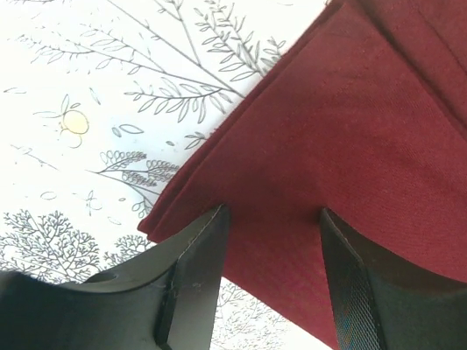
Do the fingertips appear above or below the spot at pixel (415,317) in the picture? above
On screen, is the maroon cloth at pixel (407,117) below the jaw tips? no
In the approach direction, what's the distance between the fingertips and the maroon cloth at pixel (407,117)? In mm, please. 24 mm
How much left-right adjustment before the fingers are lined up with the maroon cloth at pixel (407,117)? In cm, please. right 5.5 cm
